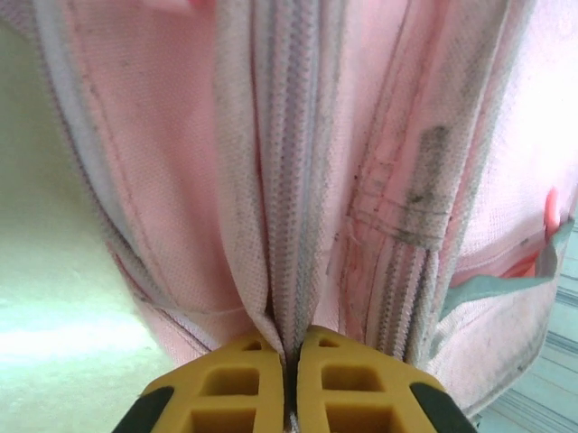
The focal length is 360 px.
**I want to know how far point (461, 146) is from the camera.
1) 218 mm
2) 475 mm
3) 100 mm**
3

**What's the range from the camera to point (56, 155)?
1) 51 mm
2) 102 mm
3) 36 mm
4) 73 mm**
2

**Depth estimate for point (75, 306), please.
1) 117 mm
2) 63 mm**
1

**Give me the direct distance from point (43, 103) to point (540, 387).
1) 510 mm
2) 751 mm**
2

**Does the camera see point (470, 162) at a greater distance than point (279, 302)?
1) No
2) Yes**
2

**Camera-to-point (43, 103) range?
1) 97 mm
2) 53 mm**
1

